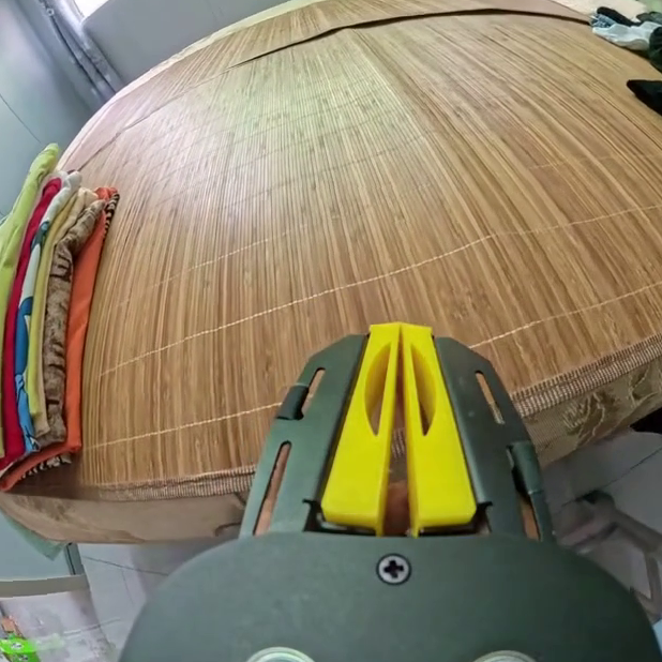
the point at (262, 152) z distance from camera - 17.7 in
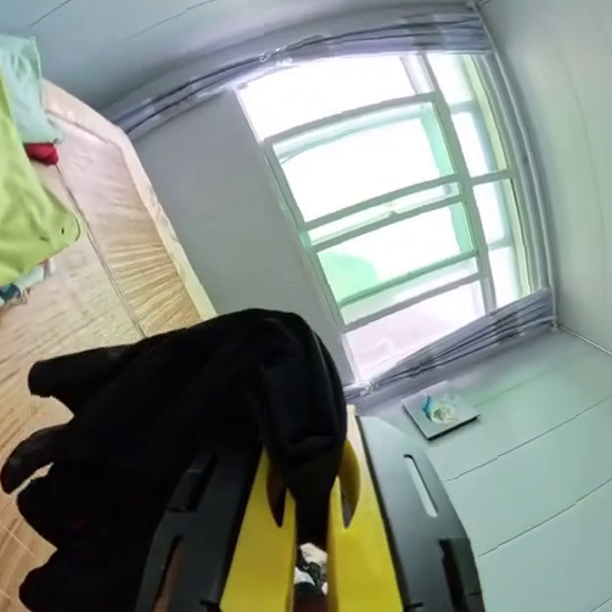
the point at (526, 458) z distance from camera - 104.4 in
